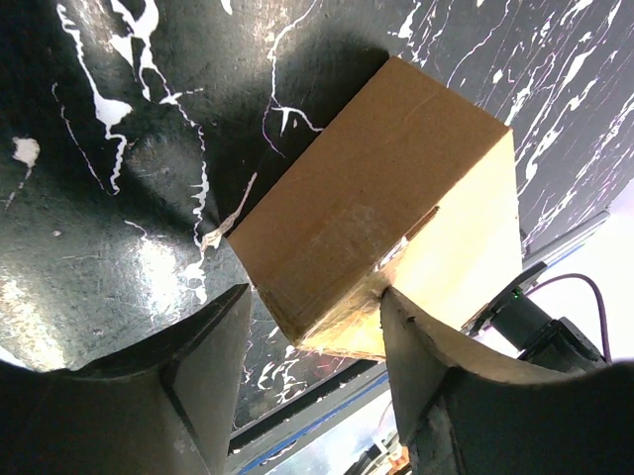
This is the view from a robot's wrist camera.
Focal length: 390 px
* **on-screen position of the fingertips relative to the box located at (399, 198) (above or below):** below
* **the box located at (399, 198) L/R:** right
